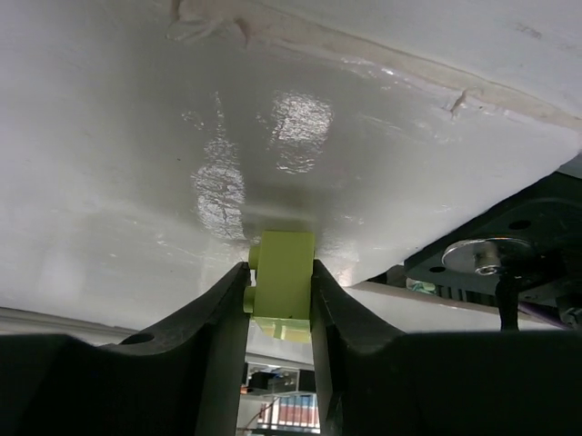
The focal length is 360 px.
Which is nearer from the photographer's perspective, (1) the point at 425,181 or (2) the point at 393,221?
(1) the point at 425,181

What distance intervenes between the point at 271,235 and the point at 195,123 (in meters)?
0.054

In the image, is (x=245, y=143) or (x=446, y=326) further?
(x=446, y=326)

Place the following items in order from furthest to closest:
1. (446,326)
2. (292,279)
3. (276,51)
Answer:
(446,326) → (292,279) → (276,51)

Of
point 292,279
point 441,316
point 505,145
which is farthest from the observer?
point 441,316

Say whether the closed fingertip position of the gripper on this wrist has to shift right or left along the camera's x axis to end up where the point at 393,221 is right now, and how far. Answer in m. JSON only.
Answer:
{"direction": "right", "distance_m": 0.041}

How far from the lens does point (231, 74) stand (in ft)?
0.251

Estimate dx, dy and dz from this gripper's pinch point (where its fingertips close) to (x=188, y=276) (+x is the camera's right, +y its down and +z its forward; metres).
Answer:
(-0.054, 0.013, 0.056)

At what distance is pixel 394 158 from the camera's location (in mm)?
97

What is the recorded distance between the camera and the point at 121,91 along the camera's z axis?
0.272 feet

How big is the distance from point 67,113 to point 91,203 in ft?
0.165

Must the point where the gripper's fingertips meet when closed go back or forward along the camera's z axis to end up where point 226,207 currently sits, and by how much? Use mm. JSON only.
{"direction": "back", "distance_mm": 21}

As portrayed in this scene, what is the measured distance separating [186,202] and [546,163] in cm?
11.2

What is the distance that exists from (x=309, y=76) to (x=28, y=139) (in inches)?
3.29

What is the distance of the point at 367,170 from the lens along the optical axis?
10.2 cm

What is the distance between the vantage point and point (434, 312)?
229 mm

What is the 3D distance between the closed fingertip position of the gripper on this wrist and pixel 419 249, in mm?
61

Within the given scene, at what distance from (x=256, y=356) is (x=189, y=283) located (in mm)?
297

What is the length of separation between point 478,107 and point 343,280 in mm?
124

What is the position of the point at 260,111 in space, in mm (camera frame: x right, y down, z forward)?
(-8, -26, 85)

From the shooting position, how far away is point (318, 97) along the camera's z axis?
0.080 meters

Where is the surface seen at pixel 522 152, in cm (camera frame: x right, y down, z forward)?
(6.0, -1.8, 9.3)

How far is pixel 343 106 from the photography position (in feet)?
0.269

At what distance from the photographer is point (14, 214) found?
0.484ft

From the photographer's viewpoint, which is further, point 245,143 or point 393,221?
point 393,221

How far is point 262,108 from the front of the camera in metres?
0.084

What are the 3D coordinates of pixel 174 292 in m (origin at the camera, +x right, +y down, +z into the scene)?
(-0.079, 0.048, 0.240)
